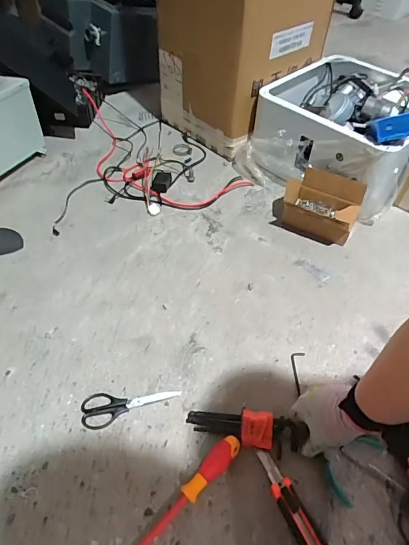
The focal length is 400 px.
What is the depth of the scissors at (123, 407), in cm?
67.8
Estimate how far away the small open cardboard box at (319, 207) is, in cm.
97.4
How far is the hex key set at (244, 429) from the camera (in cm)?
64.4
